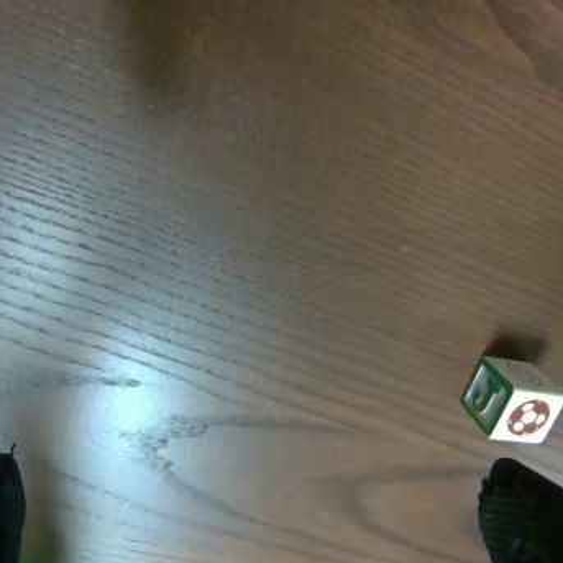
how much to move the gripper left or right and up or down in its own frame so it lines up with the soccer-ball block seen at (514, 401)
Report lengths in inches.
right: 4.7 in and down: 3.0 in
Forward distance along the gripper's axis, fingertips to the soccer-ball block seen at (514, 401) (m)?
0.126 m
